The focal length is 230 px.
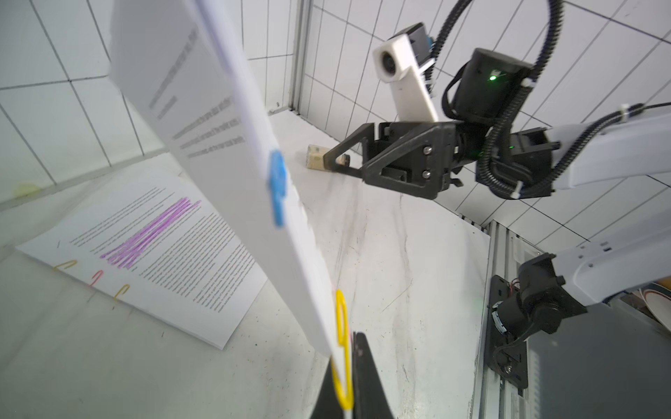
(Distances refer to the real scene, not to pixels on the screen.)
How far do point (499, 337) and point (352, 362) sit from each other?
0.47m

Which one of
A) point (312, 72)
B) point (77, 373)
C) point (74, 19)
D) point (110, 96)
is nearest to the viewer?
point (77, 373)

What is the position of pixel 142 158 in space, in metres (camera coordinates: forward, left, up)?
(0.468, 0.410, 0.097)

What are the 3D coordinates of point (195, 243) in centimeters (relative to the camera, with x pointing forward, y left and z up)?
(38.0, 24.6, -5.1)

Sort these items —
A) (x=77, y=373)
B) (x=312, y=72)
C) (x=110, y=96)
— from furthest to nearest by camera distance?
(x=312, y=72)
(x=110, y=96)
(x=77, y=373)

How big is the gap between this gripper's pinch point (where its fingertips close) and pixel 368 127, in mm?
221

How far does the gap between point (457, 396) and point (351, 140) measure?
0.38 meters

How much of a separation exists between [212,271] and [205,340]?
95mm

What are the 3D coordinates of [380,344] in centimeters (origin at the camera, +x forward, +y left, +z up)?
(36.3, -5.0, -19.4)

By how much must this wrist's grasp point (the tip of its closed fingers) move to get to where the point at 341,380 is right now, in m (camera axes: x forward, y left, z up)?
(-0.026, 0.002, 0.003)

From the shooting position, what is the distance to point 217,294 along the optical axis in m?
0.34

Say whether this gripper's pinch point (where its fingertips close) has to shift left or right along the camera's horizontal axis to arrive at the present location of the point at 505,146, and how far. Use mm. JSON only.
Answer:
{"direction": "right", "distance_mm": 167}

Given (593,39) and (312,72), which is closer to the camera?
(593,39)

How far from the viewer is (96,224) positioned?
1.164 feet

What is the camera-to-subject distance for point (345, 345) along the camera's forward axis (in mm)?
84

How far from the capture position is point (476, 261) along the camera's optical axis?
547mm

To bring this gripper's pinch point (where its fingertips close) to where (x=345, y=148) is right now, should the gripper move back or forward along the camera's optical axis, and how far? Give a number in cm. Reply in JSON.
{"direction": "forward", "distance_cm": 16.1}

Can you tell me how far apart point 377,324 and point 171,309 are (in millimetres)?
296

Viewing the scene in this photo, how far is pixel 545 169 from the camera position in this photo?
0.25m

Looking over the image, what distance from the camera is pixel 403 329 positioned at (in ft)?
1.28

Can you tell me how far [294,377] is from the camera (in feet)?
1.00

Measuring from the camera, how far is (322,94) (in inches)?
29.33

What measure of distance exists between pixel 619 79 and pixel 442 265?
0.45 m

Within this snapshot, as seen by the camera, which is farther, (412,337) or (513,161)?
(412,337)

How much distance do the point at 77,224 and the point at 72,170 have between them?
130 mm

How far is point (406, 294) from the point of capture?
0.43m
